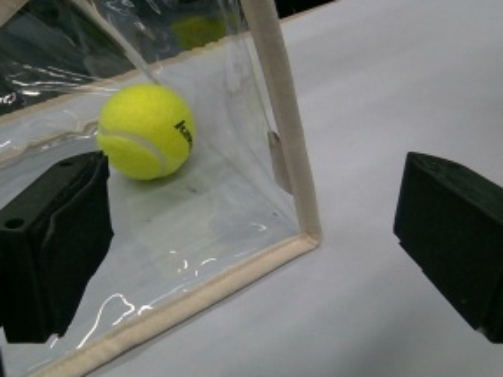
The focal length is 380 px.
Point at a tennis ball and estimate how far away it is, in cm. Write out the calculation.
Pixel: (145, 133)
Opposite edges: (98, 131), (194, 131)
Apparent span = 194 - 98 = 96 px
Real span: about 6.4 cm
Distance from the camera = focal length * real span / apparent span = 380 * 6.4 / 96 = 25.3 cm
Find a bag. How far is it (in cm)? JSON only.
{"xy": [2, 46], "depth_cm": 34.4}
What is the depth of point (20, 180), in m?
0.311
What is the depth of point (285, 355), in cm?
15.5
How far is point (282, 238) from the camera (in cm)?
20.9
